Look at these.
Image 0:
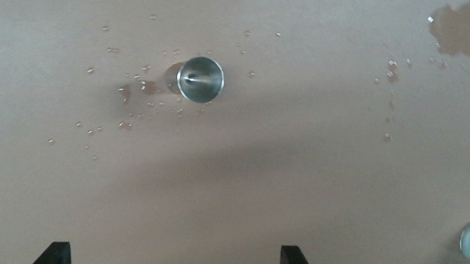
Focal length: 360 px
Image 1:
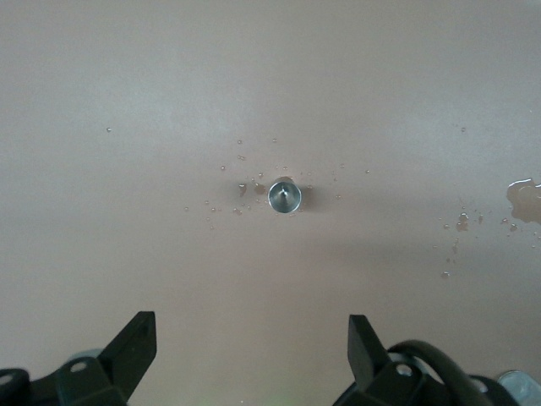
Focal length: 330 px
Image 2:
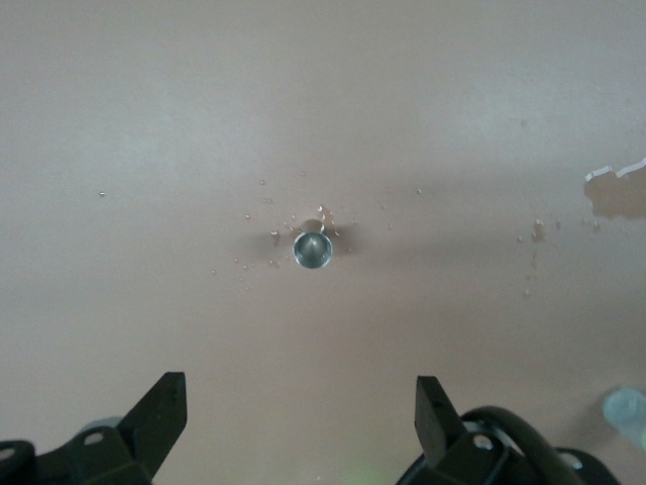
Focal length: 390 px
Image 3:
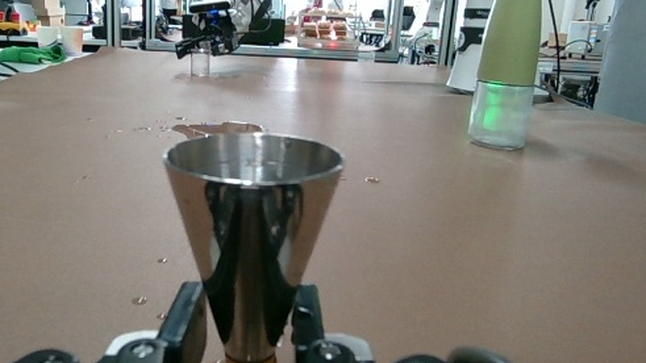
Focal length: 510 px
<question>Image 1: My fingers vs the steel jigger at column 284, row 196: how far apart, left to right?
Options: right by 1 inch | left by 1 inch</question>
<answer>right by 1 inch</answer>
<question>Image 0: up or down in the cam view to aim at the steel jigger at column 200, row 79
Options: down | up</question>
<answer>up</answer>
